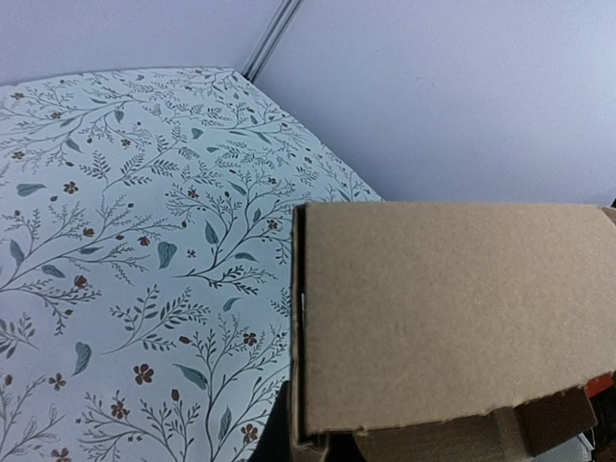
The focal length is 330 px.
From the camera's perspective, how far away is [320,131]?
730mm

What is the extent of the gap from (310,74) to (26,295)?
0.684 meters

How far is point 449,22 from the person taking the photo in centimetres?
51.3

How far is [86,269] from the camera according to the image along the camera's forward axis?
238 mm

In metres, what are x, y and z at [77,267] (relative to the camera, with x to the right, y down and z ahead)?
(-0.196, 0.035, 0.234)

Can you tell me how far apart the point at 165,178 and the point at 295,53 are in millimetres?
500

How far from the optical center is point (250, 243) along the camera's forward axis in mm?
370

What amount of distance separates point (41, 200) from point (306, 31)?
64.3cm

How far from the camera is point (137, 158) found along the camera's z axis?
35.5cm

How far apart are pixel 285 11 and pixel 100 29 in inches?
16.83

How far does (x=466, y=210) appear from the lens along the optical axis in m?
0.078

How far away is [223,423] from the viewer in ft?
0.725

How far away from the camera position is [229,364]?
10.23 inches

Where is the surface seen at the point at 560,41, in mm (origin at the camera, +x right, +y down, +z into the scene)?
(477, -344, 416)

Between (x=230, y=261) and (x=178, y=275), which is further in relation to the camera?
(x=230, y=261)

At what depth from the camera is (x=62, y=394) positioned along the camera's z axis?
0.166 metres

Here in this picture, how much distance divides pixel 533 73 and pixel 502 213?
0.611m

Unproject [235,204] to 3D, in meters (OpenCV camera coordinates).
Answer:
(-0.086, -0.027, 0.399)

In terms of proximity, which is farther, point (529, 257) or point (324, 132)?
point (324, 132)

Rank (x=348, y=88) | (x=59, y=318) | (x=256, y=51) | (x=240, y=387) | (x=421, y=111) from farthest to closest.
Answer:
(x=256, y=51) → (x=348, y=88) → (x=421, y=111) → (x=240, y=387) → (x=59, y=318)

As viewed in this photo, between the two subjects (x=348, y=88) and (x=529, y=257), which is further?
(x=348, y=88)

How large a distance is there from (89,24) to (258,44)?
42.9 cm

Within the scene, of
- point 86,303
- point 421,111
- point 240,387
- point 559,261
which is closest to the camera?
point 559,261
